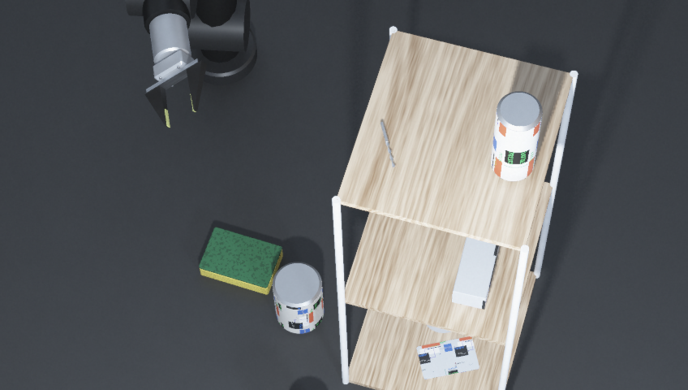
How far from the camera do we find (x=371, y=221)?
2501mm

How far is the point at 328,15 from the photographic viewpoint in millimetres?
3020

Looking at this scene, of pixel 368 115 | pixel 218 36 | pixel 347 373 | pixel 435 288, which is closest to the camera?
pixel 368 115

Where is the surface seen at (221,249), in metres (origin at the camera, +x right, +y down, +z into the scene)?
(-0.190, 0.085, 2.795)

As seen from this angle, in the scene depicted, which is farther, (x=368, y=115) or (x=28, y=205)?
(x=28, y=205)

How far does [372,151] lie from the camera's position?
220.8 cm

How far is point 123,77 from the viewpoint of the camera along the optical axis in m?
2.973

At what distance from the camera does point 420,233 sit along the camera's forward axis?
2491 millimetres

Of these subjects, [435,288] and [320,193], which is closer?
[435,288]

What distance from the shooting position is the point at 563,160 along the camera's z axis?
2.888 m

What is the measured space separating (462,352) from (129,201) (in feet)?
1.918

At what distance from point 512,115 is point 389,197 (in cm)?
19.8

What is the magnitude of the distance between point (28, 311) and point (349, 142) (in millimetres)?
575

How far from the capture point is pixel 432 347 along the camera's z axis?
2737mm

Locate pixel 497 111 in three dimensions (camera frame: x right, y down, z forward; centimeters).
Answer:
(17.7, -9.6, 208.0)

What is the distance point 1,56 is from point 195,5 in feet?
1.480

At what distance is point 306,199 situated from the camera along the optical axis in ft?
9.401
